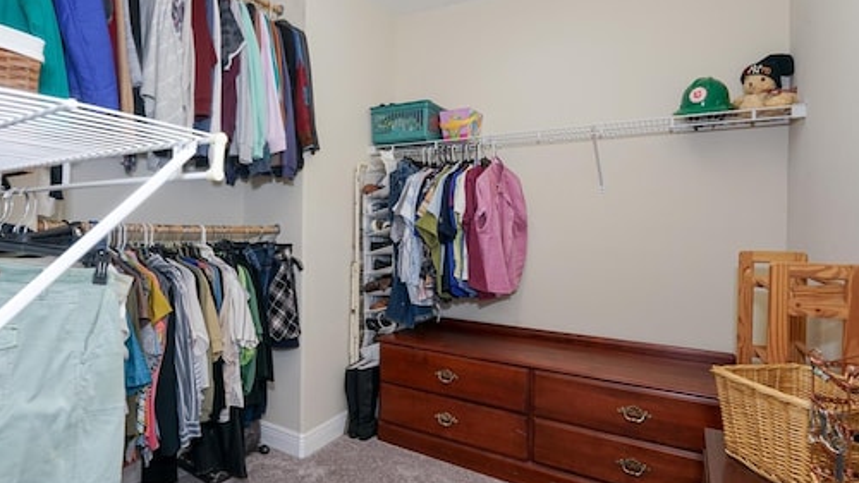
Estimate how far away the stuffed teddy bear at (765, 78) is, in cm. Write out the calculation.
Endpoints: (734, 100), (797, 100)
Real span ≈ 25.8 cm
Span in pixels = 797 - 734 = 63 px
Focal length ≈ 470 px
Distance from the camera = focal length · real span / span in pixels = 470 · 25.8 / 63 = 192.5 cm
